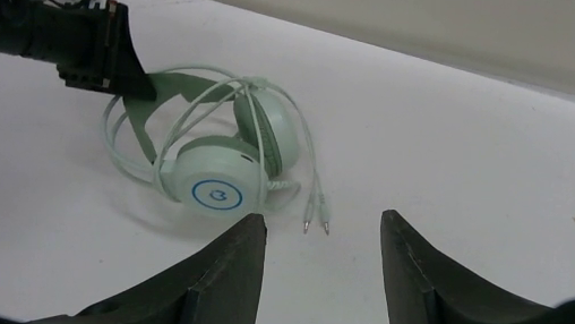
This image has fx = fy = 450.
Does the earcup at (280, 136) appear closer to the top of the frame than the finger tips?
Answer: yes
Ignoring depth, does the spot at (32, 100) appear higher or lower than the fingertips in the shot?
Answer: higher
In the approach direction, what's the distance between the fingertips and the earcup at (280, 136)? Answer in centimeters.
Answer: approx. 25.9 cm
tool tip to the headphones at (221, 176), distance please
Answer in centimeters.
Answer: approx. 32.3 cm
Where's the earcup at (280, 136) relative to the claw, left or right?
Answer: left
